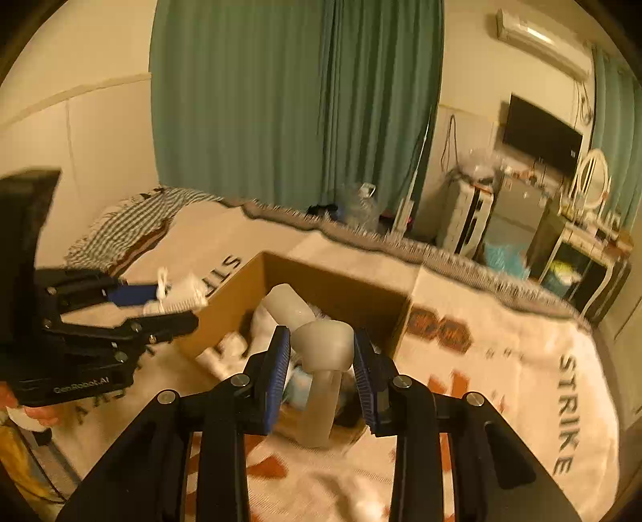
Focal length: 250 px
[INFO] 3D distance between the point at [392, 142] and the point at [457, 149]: 550 millimeters.
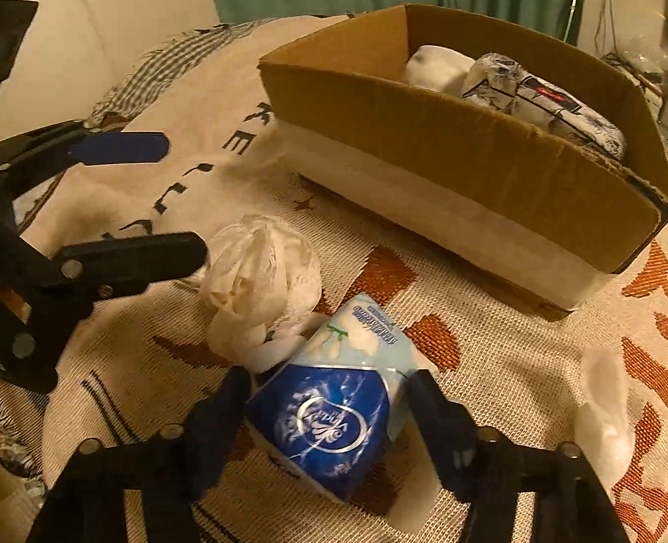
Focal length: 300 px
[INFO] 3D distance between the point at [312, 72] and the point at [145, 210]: 247 millimeters.
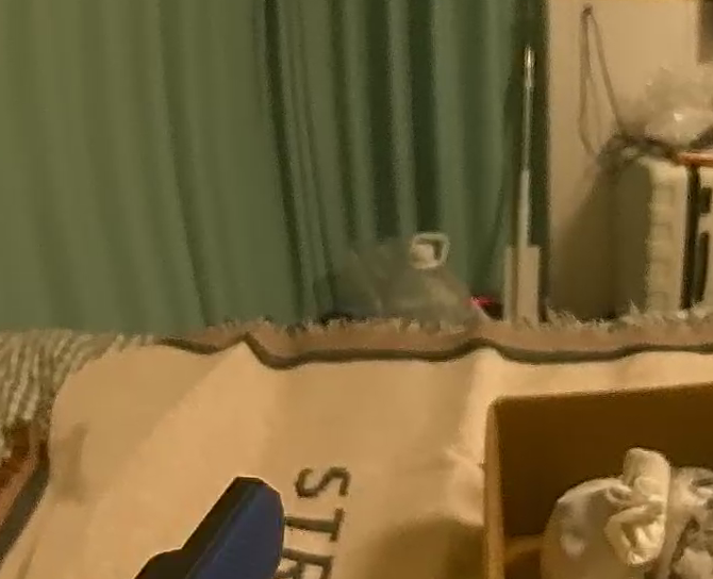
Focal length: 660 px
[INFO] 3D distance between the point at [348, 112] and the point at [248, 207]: 497 millimeters.
